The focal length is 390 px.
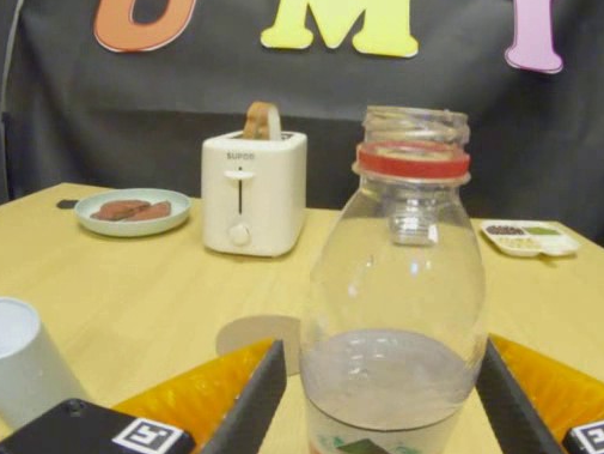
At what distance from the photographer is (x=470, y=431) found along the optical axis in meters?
0.197

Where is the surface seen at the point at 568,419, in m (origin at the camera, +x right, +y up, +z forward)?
(0.067, -0.063, 0.076)

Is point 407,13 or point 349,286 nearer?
point 349,286

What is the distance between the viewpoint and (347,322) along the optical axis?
11.1 cm

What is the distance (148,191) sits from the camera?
684mm

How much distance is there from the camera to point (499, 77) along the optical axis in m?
0.725

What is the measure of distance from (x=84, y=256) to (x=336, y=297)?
1.433 ft

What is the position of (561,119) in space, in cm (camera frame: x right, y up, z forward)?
(60.3, 28.6, 74.2)

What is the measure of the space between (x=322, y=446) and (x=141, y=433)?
7.9 centimetres

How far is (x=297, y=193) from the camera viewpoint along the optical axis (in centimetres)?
48.8

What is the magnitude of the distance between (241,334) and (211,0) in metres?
0.811

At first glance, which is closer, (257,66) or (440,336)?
(440,336)

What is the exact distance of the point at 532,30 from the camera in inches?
26.97

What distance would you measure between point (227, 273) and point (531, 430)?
1.221 ft

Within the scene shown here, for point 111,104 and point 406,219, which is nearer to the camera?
point 406,219

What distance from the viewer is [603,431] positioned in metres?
0.058

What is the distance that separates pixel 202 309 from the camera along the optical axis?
345 millimetres

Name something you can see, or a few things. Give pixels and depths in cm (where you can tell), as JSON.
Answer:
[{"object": "small tray", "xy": [529, 236], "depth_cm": 54.1}, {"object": "pale plate", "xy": [133, 211], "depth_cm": 58.9}, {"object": "round tan coaster", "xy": [254, 332]}, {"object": "white toaster", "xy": [252, 191], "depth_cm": 44.5}, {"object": "white cup", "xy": [8, 361]}, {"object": "clear plastic bottle", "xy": [391, 322]}]
